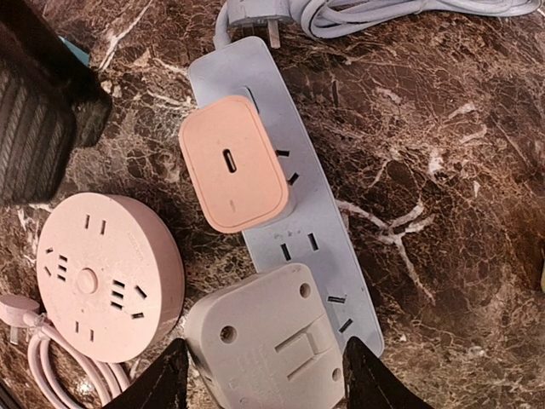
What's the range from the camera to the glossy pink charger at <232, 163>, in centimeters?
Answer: 9.0 cm
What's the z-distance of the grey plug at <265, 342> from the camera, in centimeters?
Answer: 9.1 cm
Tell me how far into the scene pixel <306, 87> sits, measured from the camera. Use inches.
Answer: 6.2 in
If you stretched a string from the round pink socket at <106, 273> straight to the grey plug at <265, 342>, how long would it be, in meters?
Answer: 0.098 m
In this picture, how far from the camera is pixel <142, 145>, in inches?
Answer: 6.7 in
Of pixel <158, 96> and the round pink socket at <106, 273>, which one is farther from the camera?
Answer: pixel <158, 96>
